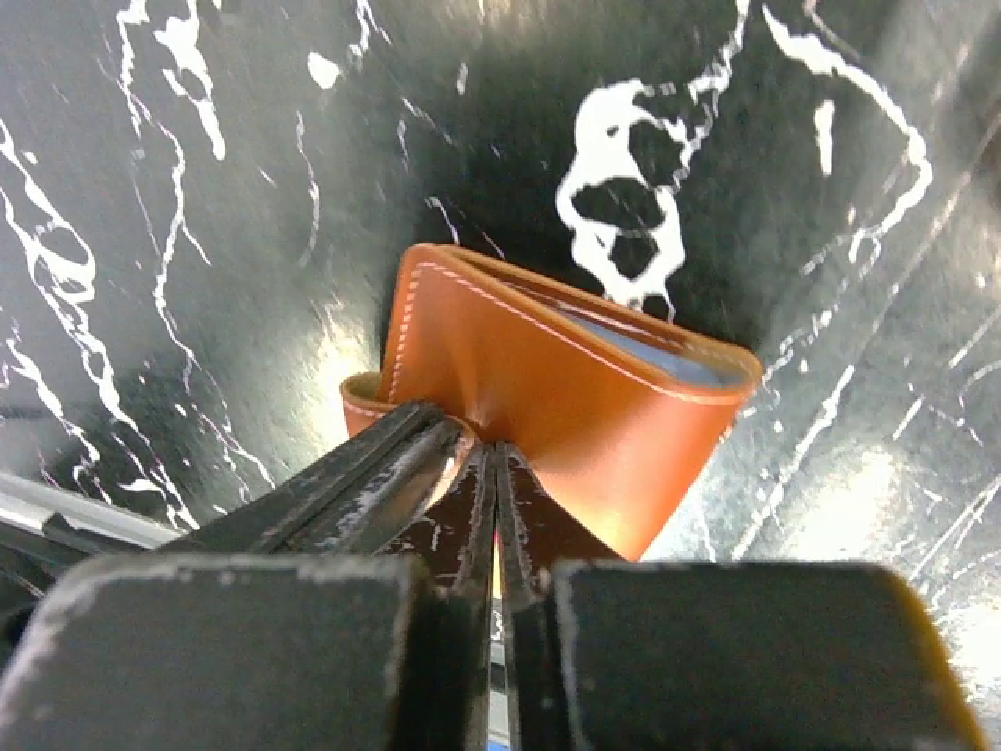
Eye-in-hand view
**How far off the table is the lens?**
4.4 inches

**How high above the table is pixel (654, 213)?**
0.0 inches

